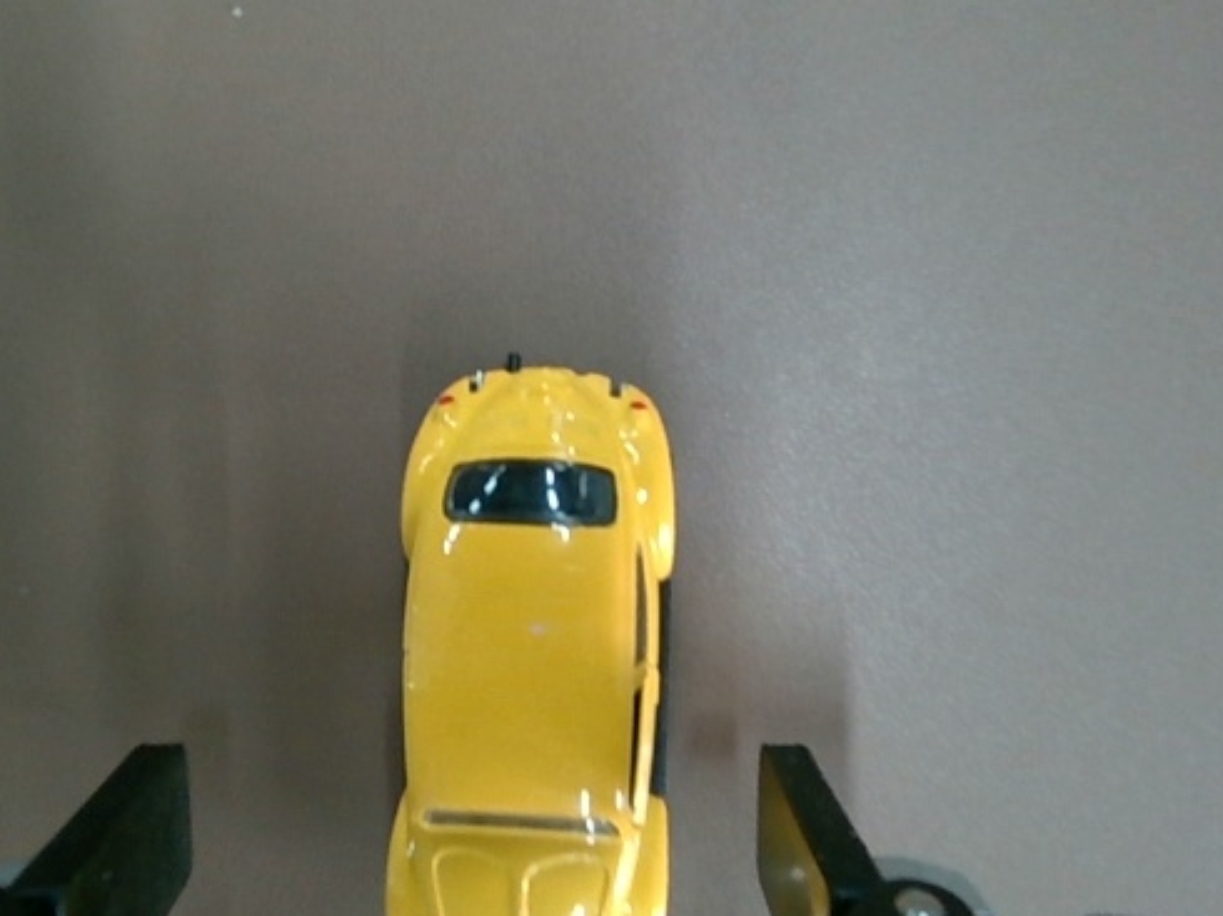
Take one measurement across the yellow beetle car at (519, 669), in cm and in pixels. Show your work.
True size ~ 4.0 cm
Edges: (405, 668), (665, 672)
Size in the image = sqrt((665 - 405)**2 + (672 - 668)**2) = 260 px
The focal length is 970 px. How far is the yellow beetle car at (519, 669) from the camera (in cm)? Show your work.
Distance from the camera = focal length * true size / size in the image = 970 * 4.0 / 260 = 14.9 cm
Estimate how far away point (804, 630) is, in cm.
17.3
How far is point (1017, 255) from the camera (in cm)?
17.2
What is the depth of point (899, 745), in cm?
17.1
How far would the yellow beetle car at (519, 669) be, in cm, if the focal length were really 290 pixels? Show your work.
Distance from the camera = focal length * true size / size in the image = 290 * 4.0 / 260 = 4.5 cm
